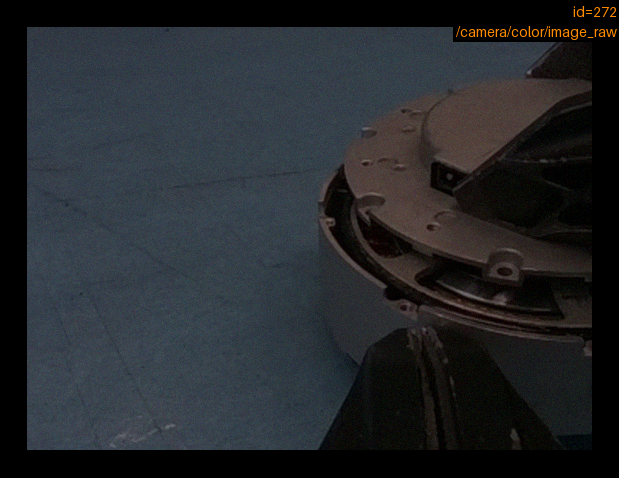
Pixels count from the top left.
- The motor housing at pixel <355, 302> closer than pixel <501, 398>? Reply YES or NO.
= NO
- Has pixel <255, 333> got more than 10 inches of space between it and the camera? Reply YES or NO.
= NO
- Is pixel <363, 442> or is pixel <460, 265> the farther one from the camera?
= pixel <460, 265>
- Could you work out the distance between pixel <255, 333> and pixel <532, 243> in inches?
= 3
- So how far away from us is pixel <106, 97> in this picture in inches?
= 10
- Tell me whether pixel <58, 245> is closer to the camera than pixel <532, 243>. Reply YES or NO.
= NO
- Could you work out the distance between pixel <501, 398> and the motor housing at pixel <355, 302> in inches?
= 2
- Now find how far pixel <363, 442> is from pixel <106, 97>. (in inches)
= 9
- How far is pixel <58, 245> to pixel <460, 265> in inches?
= 5
